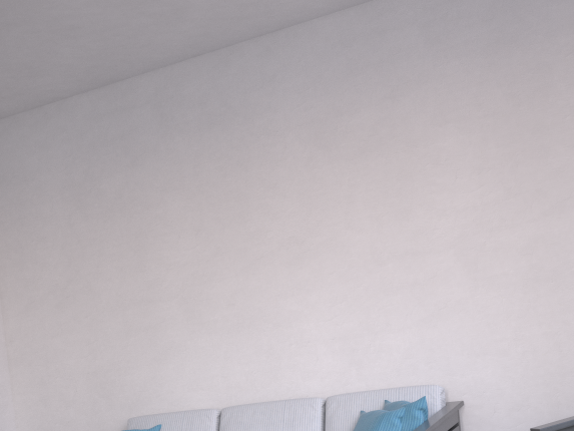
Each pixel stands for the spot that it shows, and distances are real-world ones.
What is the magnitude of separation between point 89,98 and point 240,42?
116cm

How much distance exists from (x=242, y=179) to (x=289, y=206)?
0.35m

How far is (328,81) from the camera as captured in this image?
5150 mm

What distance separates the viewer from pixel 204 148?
18.0 ft

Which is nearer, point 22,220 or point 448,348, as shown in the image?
point 448,348

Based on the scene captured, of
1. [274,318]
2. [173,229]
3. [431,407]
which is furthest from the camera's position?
[173,229]

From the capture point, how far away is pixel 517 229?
4.63 m

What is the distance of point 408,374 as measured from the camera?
483 cm

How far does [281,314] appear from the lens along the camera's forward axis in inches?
204

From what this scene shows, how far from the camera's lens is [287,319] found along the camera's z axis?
17.0ft

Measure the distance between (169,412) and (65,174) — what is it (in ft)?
5.82

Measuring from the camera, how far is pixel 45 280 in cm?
597

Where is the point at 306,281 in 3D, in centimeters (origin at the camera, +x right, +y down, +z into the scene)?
(11, 38, 513)

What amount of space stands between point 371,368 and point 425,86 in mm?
1574

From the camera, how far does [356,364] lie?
196 inches

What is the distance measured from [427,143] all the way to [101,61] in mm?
2007

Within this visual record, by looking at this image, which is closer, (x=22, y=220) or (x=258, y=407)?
(x=258, y=407)

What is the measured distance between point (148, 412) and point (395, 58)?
104 inches

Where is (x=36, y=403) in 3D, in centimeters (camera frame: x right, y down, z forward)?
(-171, 128, 595)

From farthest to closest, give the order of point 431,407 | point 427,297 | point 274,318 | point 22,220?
1. point 22,220
2. point 274,318
3. point 427,297
4. point 431,407

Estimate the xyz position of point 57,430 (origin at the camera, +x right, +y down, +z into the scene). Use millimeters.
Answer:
(-1541, 1442, 5854)

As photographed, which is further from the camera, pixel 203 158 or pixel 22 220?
pixel 22 220

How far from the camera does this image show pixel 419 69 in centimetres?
492
